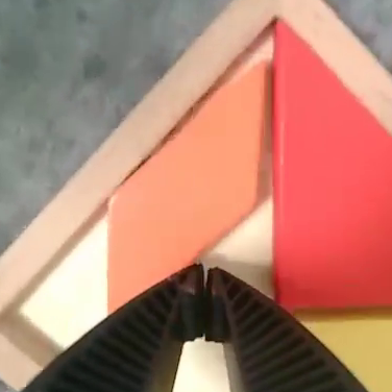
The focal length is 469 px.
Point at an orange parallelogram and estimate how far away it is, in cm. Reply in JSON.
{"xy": [185, 198], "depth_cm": 12.1}
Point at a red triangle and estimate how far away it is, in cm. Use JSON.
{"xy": [362, 205], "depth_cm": 11.6}
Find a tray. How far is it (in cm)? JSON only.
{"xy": [117, 156], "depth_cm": 11.8}
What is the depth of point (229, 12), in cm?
10.6
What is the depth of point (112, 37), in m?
0.115
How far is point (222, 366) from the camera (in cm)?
13.0
